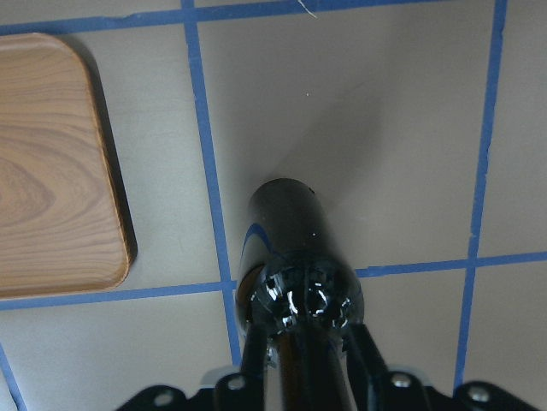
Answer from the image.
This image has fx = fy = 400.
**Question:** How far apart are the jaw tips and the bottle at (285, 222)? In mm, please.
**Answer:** 110 mm.

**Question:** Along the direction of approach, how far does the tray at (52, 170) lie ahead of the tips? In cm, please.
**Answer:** 18.7 cm.

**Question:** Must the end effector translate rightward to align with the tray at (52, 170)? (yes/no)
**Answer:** No.

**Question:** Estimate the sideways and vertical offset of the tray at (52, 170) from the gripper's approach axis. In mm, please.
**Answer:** 206 mm left and 68 mm up.

